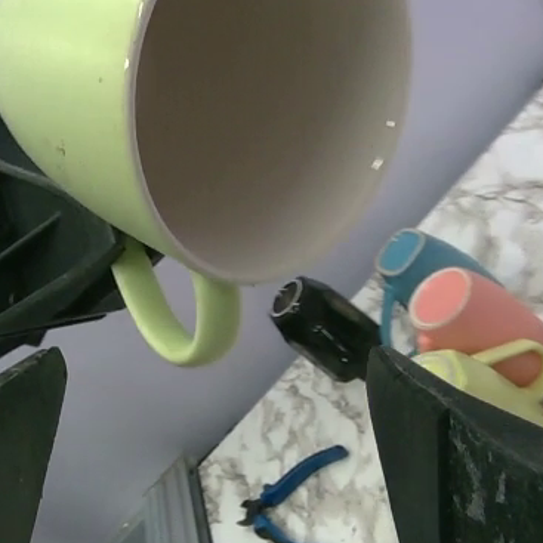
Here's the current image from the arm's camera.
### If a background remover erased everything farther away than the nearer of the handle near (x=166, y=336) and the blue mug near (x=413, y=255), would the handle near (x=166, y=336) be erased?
No.

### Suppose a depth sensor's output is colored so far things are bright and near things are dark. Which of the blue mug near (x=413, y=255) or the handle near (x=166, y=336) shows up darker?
The handle.

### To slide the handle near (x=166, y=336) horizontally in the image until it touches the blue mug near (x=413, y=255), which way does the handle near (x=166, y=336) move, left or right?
Right.

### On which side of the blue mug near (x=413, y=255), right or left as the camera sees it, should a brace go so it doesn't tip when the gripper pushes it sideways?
Right.

